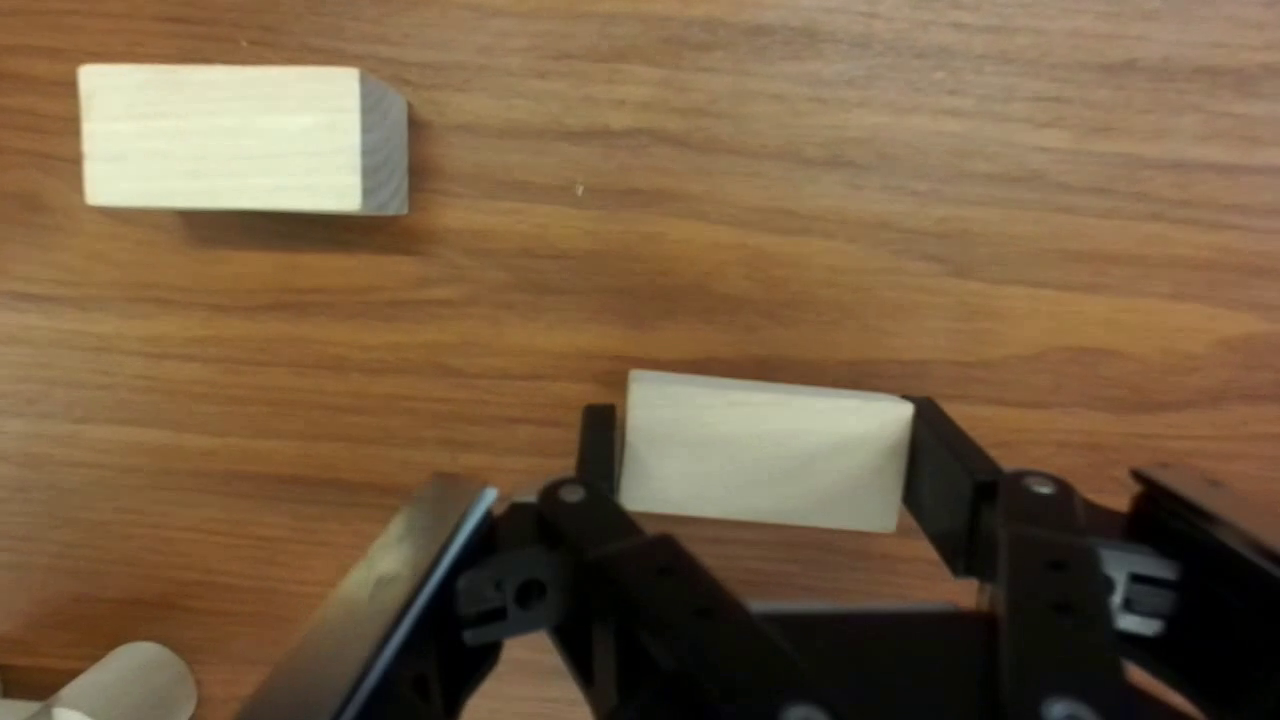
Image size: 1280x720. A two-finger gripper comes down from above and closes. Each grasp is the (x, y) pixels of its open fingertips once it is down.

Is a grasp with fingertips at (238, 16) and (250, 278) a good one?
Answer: Yes

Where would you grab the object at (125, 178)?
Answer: [[277, 42], [287, 256]]

